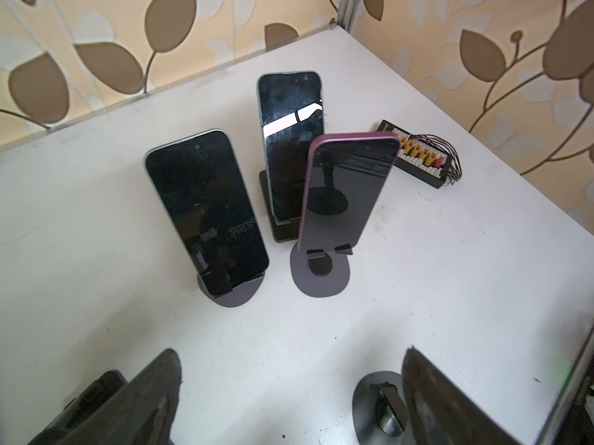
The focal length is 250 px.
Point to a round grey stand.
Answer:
(235,297)

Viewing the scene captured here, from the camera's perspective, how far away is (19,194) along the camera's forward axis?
0.329 meters

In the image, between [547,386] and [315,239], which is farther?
[547,386]

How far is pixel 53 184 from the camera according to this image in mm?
342

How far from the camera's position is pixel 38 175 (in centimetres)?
34.4

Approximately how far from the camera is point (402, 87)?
0.533 m

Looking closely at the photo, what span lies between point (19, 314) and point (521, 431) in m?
0.584

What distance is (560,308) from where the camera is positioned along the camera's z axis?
363mm

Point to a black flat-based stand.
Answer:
(279, 231)

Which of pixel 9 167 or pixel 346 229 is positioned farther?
pixel 9 167

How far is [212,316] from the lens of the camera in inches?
11.76

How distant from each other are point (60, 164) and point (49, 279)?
16.4 cm

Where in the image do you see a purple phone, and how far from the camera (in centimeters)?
(345,192), 22.2 centimeters

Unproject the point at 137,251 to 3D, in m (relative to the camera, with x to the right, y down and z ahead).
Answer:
(-0.207, 0.035, 0.319)

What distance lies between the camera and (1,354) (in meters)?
0.256

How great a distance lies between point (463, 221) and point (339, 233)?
0.852ft

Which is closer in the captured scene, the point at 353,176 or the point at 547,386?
the point at 353,176

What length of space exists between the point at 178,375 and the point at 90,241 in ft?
1.039

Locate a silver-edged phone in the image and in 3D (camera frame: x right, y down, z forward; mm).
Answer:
(206,211), at (-82, -9, 224)

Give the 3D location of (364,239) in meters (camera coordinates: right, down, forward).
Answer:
(0.099, 0.023, 0.369)

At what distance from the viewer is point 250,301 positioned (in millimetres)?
312
